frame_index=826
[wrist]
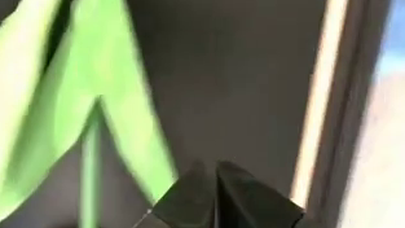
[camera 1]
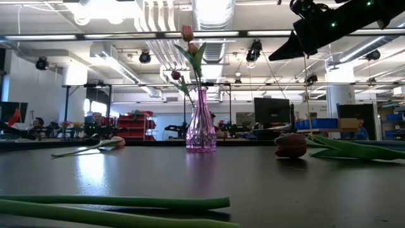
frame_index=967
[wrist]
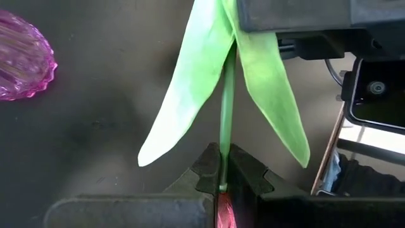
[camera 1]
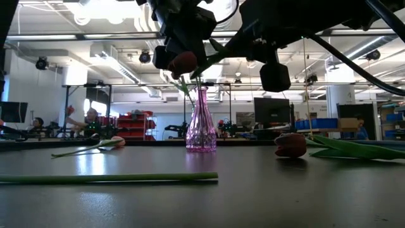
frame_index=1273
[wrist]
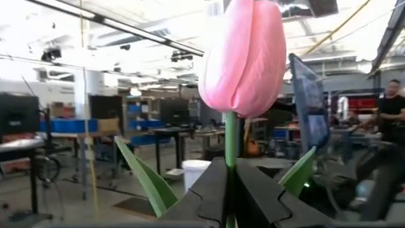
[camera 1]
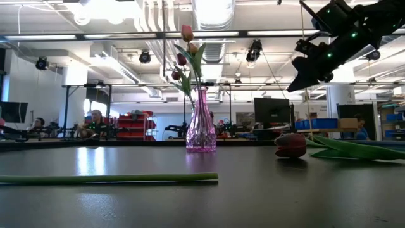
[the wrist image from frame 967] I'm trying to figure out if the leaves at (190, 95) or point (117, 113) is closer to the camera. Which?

The leaves at (190, 95)

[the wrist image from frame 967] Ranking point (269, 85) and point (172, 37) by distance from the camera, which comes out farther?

Point (172, 37)

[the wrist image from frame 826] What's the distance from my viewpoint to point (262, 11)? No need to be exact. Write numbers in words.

Fifteen centimetres

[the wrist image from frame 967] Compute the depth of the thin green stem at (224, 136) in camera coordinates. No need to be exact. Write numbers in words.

Nine centimetres

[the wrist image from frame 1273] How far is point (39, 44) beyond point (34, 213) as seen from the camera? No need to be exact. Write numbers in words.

Two hundred fifty-seven centimetres

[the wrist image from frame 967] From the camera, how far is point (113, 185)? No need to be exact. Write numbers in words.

Twenty-two centimetres

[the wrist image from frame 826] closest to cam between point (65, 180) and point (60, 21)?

Point (60, 21)

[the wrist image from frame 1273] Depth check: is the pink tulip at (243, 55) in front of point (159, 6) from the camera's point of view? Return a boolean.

True

